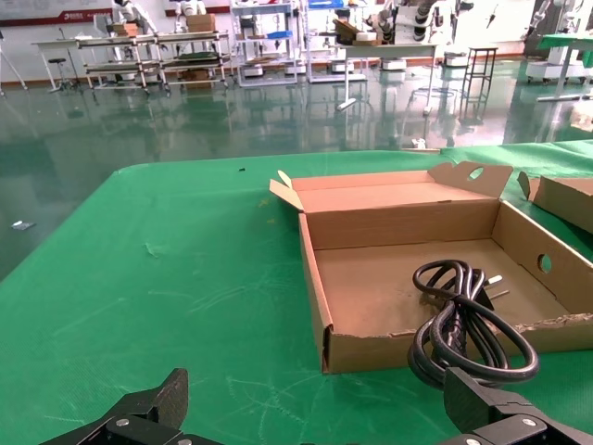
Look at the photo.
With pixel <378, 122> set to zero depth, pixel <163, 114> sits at 56 cm.
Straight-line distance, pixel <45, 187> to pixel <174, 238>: 240 cm.
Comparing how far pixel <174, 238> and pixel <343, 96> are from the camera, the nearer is pixel <174, 238>.
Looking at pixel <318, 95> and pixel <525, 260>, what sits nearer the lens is pixel <525, 260>.
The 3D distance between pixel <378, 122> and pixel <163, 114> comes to 218 cm.
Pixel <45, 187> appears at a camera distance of 237 cm.
